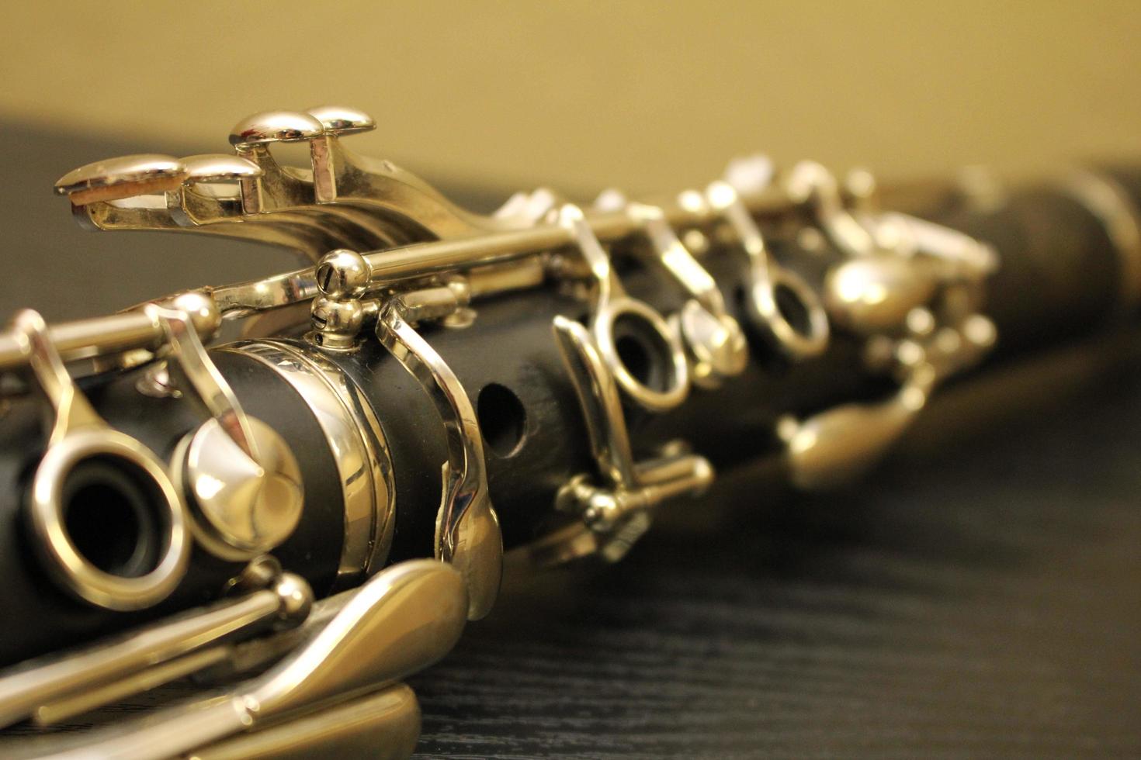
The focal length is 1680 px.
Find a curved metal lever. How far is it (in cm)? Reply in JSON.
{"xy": [461, 465], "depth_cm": 15.8}
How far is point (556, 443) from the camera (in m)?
0.171
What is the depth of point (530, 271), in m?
0.183
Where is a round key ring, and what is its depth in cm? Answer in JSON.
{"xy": [96, 449], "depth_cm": 13.3}
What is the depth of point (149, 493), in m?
0.137
